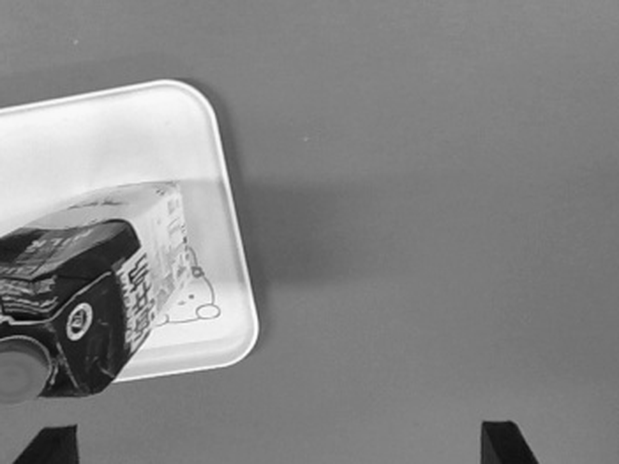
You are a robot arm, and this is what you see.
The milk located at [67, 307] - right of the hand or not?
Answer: no
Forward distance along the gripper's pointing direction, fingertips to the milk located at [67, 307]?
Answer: around 14.7 cm
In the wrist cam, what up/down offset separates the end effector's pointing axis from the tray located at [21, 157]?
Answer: up by 4.2 cm
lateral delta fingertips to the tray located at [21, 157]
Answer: left by 20.4 cm
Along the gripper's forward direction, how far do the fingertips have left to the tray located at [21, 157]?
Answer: around 33.4 cm
